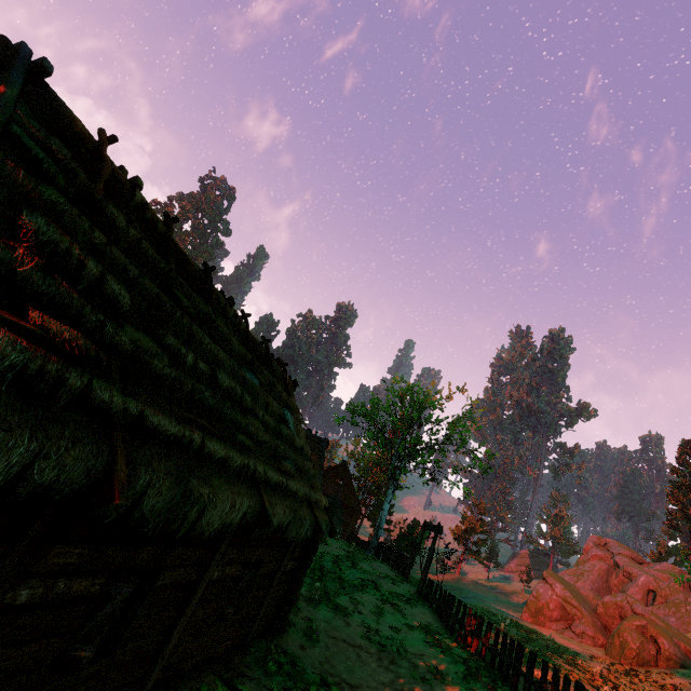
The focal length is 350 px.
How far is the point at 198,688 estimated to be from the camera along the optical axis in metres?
6.64

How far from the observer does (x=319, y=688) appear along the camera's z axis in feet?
28.6

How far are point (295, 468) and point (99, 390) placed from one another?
26.3 ft

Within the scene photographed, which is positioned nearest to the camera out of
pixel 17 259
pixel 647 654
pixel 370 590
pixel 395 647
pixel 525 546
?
pixel 17 259

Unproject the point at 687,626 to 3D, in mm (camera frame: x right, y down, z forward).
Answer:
(31573, 25986, 31922)

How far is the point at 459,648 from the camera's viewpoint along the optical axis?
13.1 meters

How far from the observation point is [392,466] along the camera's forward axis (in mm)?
31172

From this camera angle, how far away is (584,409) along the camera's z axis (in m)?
78.1

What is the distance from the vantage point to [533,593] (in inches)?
1356

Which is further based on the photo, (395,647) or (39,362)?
(395,647)

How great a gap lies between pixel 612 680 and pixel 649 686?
606 cm

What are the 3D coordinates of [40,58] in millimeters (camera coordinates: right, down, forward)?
(-4824, -4534, 5465)

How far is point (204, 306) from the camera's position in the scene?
8.52m

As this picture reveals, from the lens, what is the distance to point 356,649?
38.7 ft

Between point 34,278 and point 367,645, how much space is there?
577 inches

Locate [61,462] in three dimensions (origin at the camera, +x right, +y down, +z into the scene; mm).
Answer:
(-2742, 1129, 3330)

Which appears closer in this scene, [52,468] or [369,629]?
[52,468]

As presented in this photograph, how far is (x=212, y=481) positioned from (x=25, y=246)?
164 inches

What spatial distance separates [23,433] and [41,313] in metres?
1.25

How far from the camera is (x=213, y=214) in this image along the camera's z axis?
76.8 metres

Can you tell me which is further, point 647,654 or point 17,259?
point 647,654

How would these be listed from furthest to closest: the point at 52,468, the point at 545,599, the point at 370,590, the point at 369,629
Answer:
the point at 545,599
the point at 370,590
the point at 369,629
the point at 52,468

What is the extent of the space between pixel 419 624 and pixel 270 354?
13.0m
